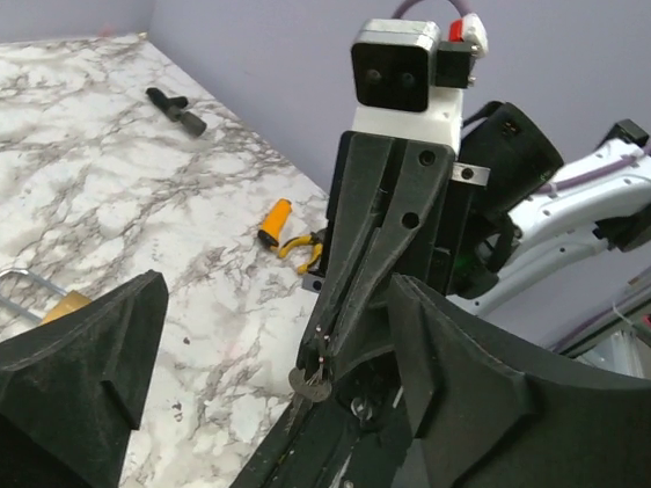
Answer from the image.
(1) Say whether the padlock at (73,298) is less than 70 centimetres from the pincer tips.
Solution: Yes
